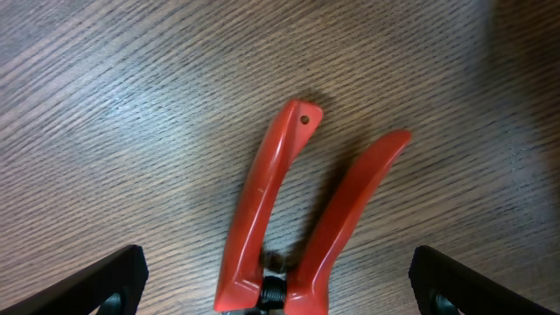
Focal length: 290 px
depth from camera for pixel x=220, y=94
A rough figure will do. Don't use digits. eleven centimetres
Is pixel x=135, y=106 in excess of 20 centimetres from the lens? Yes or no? no
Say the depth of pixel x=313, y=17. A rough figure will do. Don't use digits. ten centimetres
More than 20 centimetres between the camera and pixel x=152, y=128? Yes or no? no
